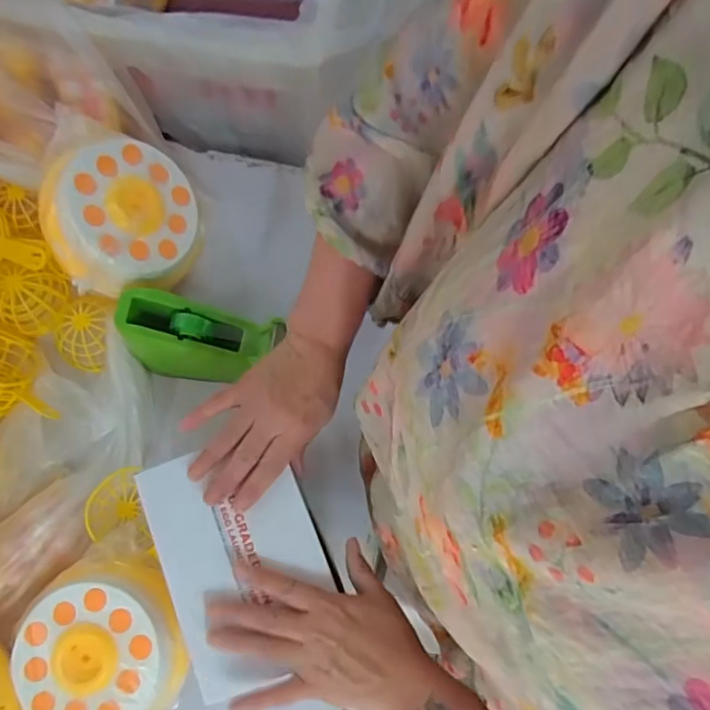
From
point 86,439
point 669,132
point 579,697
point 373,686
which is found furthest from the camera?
point 86,439

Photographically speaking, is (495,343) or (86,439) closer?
(495,343)

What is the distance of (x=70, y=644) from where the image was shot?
0.478m

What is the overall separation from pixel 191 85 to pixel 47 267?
30.7 cm

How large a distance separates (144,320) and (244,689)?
413mm

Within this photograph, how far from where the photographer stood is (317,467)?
2.146 feet

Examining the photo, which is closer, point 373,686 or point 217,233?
point 373,686

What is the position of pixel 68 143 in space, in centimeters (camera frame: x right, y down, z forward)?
(-33.6, -24.1, 63.7)

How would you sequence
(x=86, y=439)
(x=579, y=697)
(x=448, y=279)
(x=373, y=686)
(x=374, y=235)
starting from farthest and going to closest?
(x=86, y=439) > (x=374, y=235) > (x=373, y=686) > (x=448, y=279) > (x=579, y=697)

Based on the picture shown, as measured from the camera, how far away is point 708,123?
197 millimetres

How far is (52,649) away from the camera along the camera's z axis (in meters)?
0.475

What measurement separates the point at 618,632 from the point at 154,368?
0.572 metres

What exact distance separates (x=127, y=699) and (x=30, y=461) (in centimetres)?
28.3

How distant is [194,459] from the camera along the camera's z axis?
0.443 m

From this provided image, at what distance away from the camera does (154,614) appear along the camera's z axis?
518 millimetres

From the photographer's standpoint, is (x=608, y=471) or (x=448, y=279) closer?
(x=608, y=471)

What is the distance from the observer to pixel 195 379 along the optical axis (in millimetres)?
678

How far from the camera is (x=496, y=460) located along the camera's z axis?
242mm

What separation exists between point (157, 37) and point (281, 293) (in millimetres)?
337

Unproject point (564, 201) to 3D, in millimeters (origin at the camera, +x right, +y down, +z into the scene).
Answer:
(77, -56, 235)

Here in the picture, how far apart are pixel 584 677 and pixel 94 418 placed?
57.7 cm

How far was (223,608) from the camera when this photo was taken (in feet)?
1.344

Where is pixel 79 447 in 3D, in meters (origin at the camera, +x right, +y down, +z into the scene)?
(-0.329, 0.111, 0.611)
